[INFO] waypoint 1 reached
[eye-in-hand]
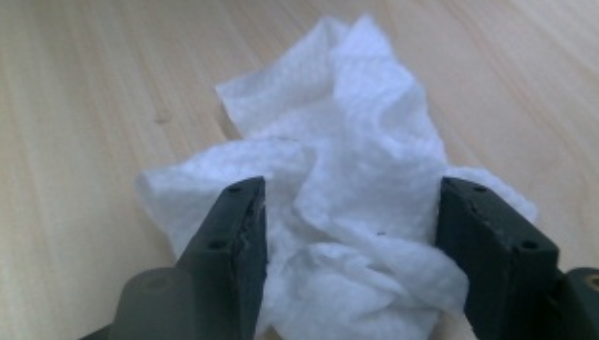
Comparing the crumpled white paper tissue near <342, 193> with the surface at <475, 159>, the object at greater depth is the surface at <475, 159>.
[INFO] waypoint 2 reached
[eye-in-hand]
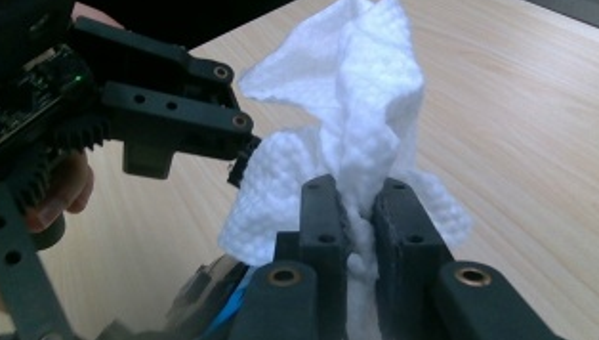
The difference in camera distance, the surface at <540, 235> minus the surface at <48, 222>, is 4.4 inches.
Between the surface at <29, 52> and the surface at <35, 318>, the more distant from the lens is the surface at <29, 52>.
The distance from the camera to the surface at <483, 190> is 11.6 inches.
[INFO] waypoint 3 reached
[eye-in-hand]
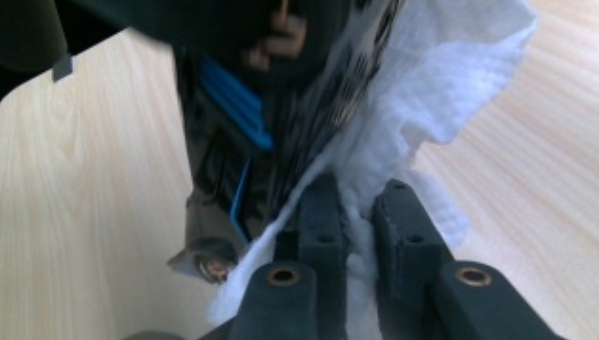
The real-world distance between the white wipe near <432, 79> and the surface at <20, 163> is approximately 14.1 inches.
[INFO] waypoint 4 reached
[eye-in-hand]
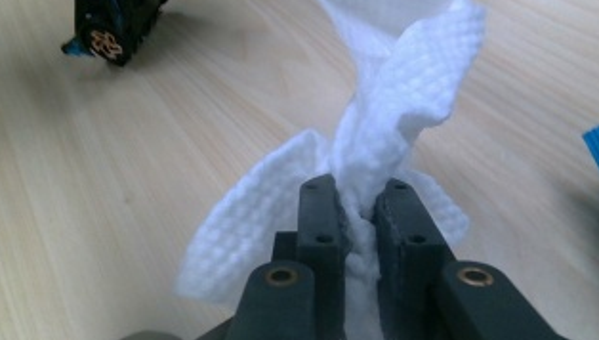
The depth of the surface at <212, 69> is 9.1 inches.
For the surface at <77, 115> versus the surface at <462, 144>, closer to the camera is the surface at <462, 144>.
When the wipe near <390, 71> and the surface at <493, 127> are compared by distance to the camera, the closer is the wipe near <390, 71>.
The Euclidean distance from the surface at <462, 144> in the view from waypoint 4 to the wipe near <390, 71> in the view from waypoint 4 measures 3.1 inches.
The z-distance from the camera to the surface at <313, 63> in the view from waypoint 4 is 8.4 inches.
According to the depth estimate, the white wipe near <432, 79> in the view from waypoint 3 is 4.0 inches from the camera.
